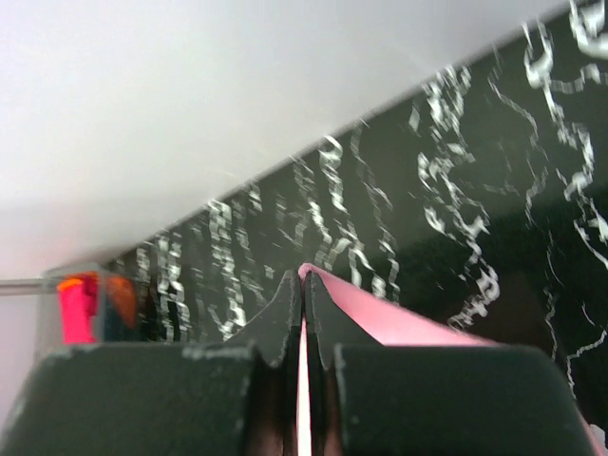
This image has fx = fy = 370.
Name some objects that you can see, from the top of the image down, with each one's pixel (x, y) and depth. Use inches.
- red object: [78, 295], 25.6 in
- clear plastic bin: [107, 325], 24.0 in

